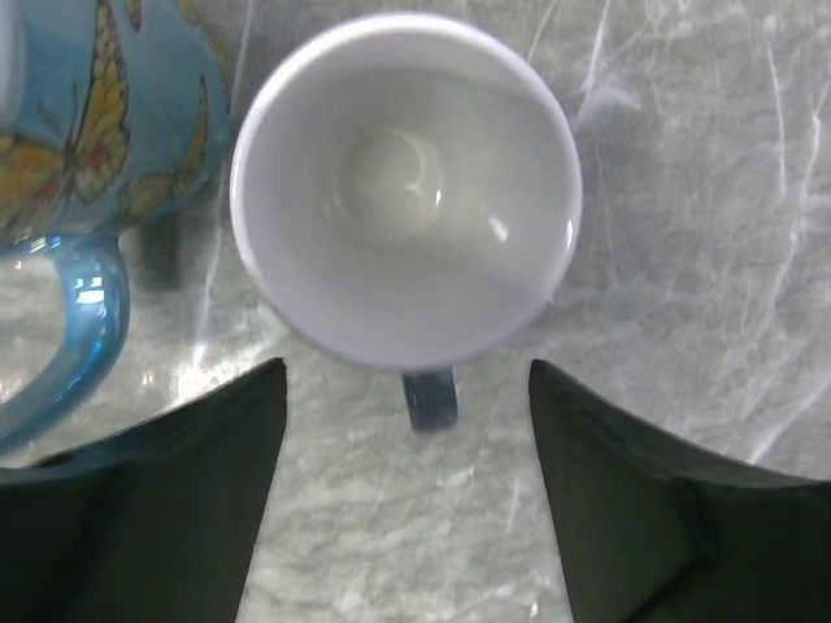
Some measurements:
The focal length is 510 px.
- After a pan to centre the handle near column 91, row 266 that stops halfway, on which side of centre does the handle remain, left or right?
- left
- Cropping away the half of the image with the handle, which half would be kept, left or right?
- right
